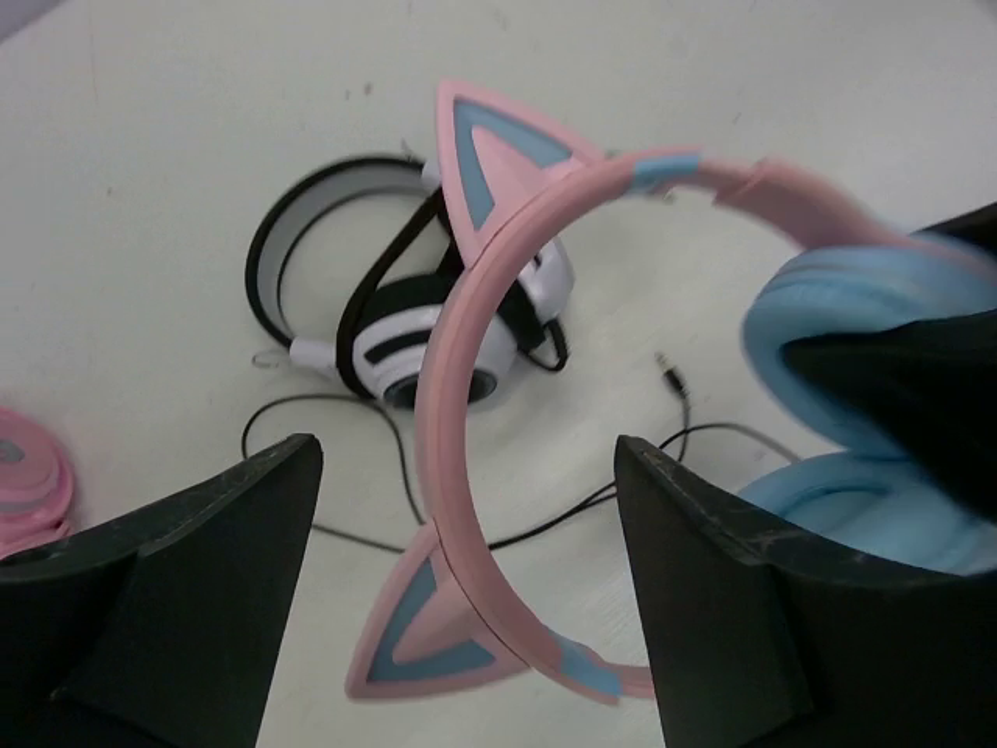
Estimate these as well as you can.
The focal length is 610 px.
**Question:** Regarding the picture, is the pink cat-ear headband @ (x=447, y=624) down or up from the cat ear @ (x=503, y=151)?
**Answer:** down

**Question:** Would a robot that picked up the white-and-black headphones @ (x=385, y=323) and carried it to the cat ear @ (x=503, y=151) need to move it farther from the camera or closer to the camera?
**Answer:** closer

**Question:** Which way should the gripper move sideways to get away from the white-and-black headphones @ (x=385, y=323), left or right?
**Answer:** right

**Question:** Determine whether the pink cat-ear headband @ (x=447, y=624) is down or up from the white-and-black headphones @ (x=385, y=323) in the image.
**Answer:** down

